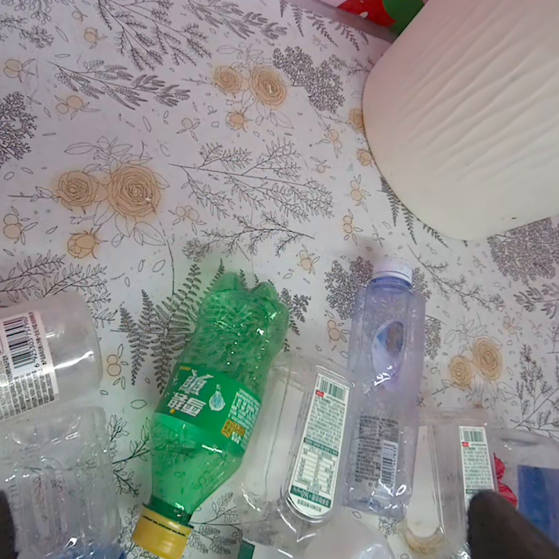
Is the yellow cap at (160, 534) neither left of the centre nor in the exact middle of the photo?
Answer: No.
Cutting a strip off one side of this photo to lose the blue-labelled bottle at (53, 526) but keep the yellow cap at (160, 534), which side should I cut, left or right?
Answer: Left.
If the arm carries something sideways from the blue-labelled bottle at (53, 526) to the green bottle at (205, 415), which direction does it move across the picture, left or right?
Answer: Right.
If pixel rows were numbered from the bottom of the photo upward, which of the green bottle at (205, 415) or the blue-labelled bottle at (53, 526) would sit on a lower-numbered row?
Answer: The blue-labelled bottle.
